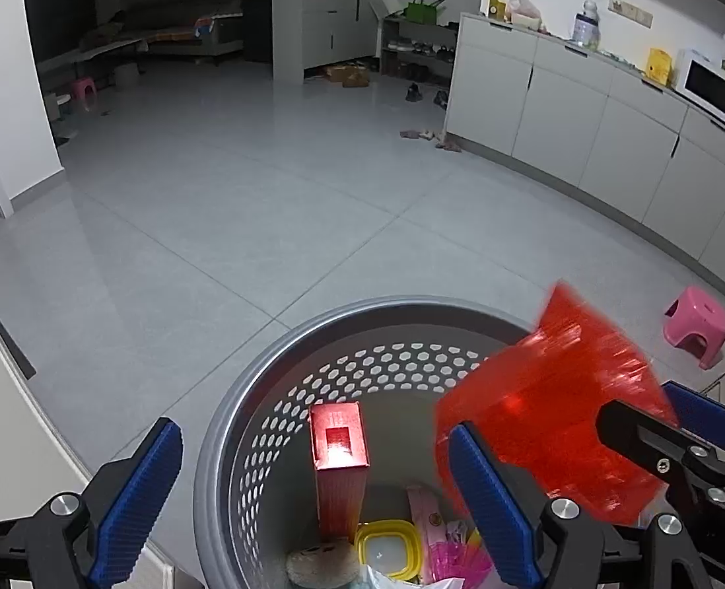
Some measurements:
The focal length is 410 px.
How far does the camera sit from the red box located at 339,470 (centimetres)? Somewhere near 23.4 centimeters.
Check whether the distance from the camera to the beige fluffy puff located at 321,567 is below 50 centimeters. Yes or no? Yes.
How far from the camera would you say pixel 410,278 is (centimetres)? I'd say 138.5 centimeters.
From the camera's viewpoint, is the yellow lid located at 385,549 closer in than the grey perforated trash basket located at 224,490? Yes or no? No.
